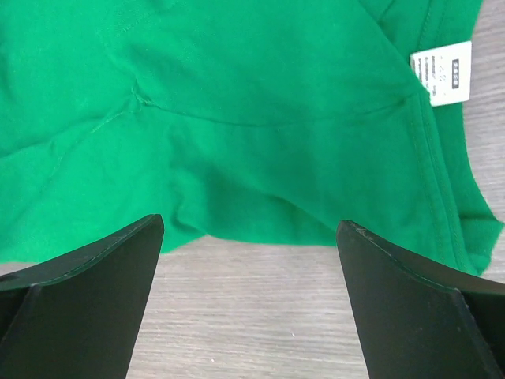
With 0.1 m more along my pointing direction, would I still be short of the white label?

No.

What's the distance from my viewpoint to the bright green cloth t-shirt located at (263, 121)? Answer in a sentence.

Relative to the camera, the bright green cloth t-shirt sits at a depth of 0.211 m.

How should I move, left or right, to get my gripper in line with the white label? Answer in a sentence.

To reach the white label, the hand has to go right.

